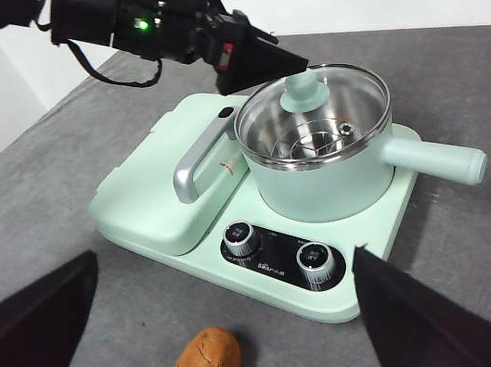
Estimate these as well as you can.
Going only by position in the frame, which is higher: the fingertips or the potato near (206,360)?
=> the fingertips
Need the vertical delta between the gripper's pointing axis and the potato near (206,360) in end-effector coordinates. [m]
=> 0.232 down
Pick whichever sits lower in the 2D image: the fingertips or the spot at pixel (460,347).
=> the spot at pixel (460,347)
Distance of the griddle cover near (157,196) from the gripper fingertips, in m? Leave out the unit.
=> 0.386
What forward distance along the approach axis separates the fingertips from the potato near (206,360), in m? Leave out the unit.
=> 0.185
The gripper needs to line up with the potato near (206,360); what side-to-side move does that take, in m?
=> 0.017 to the left
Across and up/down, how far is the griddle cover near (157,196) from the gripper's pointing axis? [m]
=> 0.081 to the left, then 0.147 down
